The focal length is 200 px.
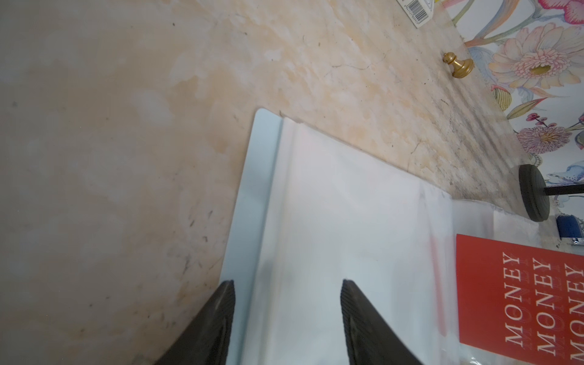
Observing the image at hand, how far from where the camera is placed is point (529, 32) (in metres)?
0.314

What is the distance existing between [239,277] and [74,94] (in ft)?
0.335

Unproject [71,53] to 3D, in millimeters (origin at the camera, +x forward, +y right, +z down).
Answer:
(84, -90, -48)

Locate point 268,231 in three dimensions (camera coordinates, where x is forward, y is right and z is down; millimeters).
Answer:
(115, -12, 28)

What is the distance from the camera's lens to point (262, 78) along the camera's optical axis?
0.425 feet

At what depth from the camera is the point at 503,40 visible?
0.333m

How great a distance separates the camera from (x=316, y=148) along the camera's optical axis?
0.141m

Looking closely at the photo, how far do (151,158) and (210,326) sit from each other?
0.229 ft

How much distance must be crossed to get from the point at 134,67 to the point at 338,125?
0.417 feet

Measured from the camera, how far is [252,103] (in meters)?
0.123

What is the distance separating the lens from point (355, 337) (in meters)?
0.081

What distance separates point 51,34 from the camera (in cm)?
8.2

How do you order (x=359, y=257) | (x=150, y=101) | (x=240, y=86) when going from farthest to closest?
1. (x=359, y=257)
2. (x=240, y=86)
3. (x=150, y=101)

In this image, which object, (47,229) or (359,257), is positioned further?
(359,257)

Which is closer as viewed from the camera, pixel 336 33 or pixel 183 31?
pixel 183 31

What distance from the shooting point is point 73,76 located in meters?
0.083

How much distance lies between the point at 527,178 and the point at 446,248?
1.246ft

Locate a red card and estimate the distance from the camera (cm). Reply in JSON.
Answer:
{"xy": [518, 300], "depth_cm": 17.6}
